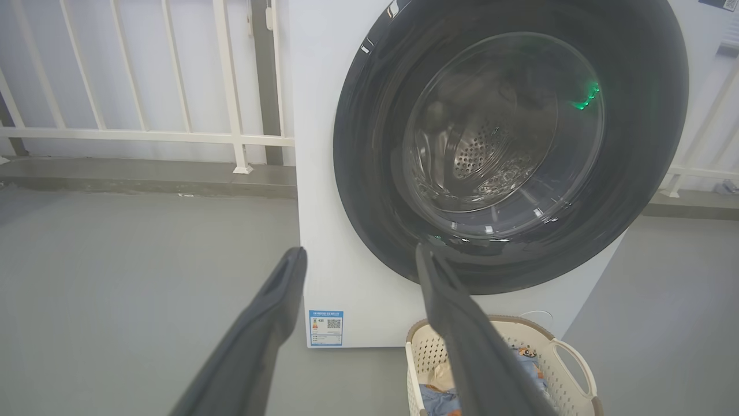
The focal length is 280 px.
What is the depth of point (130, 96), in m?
1.105
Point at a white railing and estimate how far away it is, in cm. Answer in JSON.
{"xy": [101, 133], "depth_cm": 115.7}
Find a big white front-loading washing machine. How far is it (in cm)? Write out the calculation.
Location: (488, 110)
Endpoints: (297, 173), (664, 173)
Size in the image = 664 - 297 = 367 px
Actual size ≈ 53.3 cm
Distance = focal length × actual size / size in the image = 280 × 53.3 / 367 = 40.7 cm
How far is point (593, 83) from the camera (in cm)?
36.8
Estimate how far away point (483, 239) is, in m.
0.486
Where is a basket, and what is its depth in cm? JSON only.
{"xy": [427, 353], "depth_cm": 56.8}
